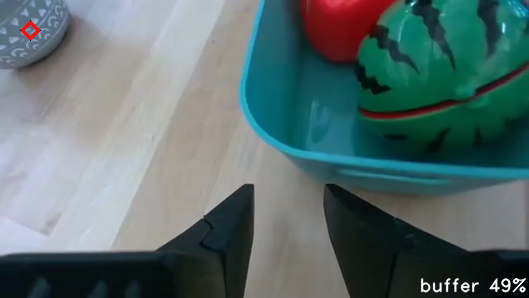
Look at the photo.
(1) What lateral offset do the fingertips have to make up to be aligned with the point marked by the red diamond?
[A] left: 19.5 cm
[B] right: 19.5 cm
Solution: A
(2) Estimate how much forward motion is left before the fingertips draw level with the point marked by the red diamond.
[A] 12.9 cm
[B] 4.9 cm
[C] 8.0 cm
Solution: A
